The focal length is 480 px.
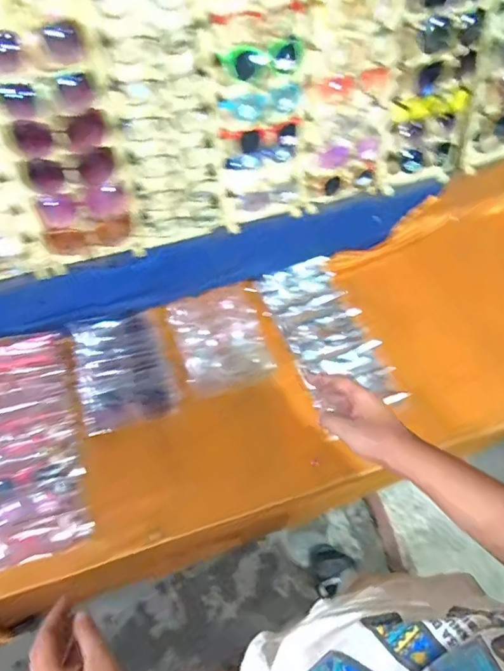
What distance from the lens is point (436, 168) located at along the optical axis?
94.8 cm

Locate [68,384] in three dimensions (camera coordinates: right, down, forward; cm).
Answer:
(-31.0, 8.2, 81.1)

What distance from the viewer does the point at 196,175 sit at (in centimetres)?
82.6

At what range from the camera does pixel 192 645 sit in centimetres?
126.5

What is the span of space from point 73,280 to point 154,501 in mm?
416

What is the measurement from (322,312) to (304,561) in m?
0.822

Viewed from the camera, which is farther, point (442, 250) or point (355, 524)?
point (355, 524)

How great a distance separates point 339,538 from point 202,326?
0.848 metres

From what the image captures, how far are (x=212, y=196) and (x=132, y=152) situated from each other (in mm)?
158

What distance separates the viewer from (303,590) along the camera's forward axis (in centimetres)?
133.3

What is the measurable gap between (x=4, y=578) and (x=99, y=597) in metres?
0.691

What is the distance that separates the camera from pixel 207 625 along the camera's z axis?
1.292m

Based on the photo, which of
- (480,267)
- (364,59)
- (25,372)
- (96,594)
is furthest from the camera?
(96,594)

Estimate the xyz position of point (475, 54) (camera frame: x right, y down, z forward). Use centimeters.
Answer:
(39.4, -49.6, 84.6)

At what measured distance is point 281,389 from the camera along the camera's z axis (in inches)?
33.02

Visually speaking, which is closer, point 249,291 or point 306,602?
point 249,291

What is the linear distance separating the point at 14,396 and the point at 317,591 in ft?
3.258

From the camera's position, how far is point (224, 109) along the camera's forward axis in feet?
2.506

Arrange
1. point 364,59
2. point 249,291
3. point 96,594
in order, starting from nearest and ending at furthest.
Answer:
point 364,59, point 249,291, point 96,594

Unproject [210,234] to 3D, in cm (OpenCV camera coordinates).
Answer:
(-8.0, -19.4, 92.6)

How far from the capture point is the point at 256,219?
0.923m

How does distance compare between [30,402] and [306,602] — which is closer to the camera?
[30,402]

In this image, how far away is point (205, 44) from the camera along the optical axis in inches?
28.35
